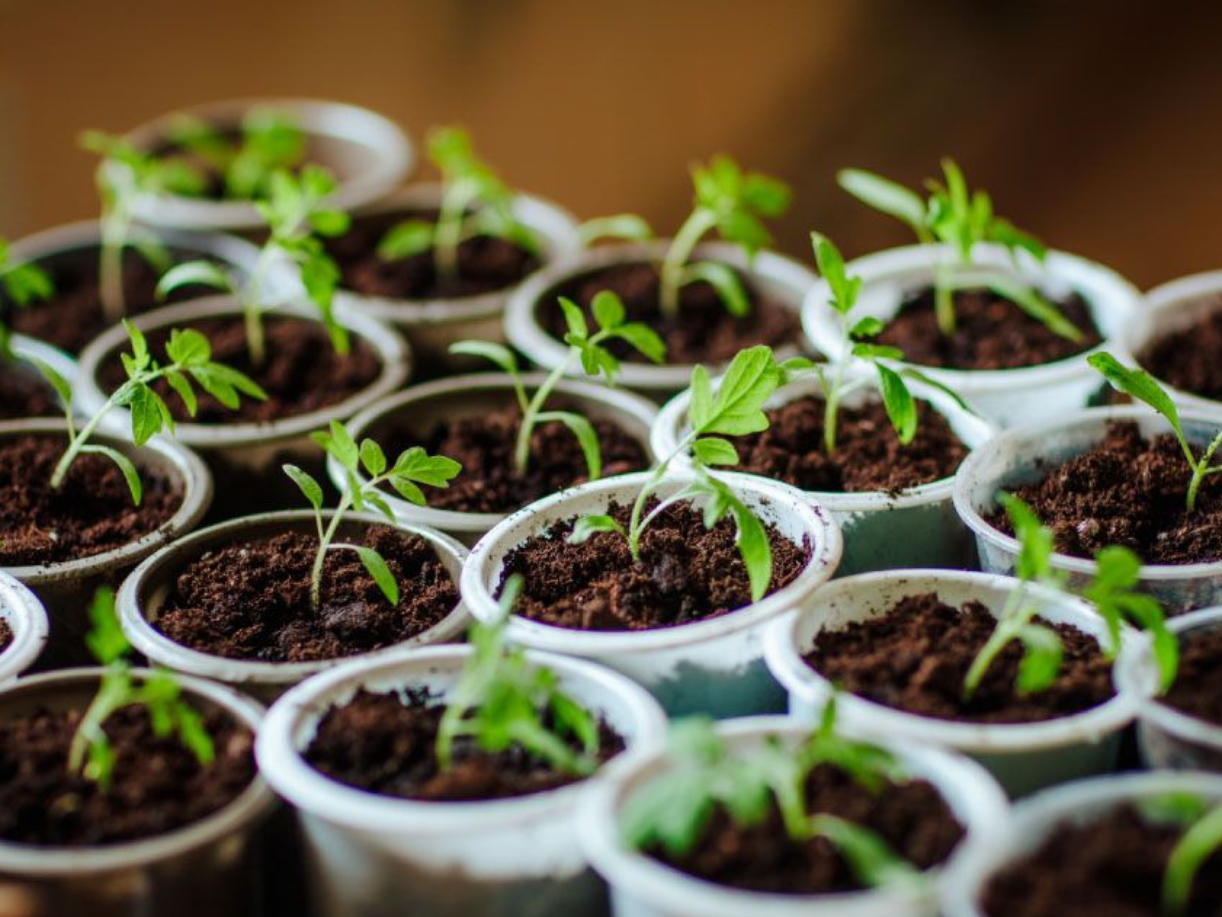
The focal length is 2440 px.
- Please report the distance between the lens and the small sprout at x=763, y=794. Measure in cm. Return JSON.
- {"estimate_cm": 41}
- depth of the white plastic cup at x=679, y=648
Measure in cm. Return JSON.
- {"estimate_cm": 47}
